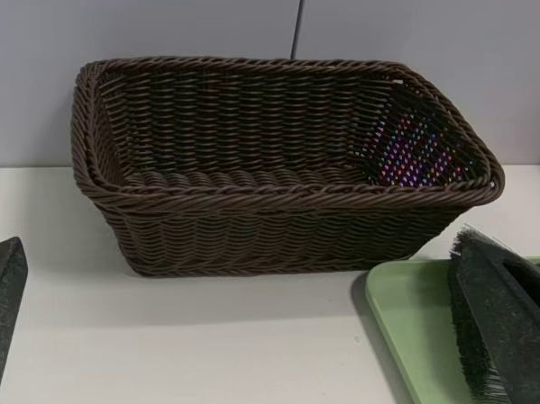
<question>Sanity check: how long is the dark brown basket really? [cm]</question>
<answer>29.6 centimeters</answer>
